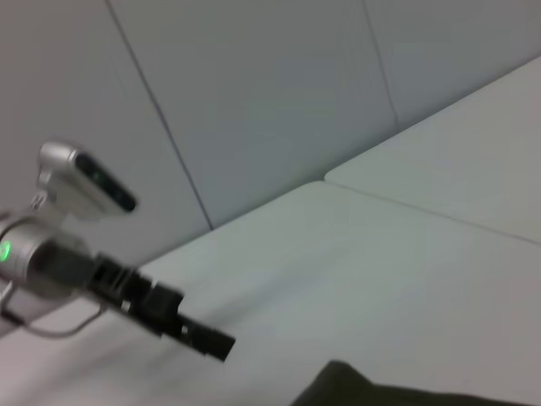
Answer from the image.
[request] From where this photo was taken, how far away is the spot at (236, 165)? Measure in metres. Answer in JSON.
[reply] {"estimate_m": 0.880}
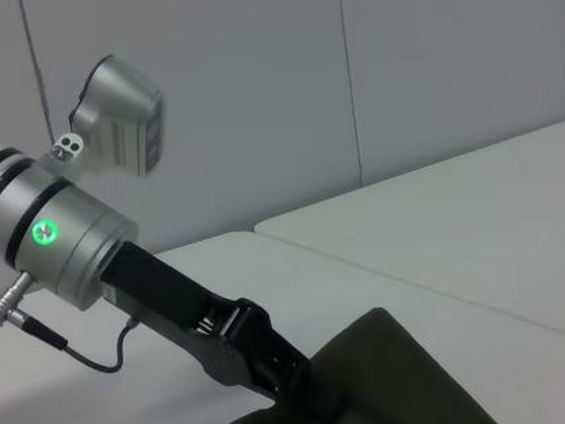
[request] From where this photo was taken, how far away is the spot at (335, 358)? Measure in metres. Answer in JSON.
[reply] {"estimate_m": 0.473}
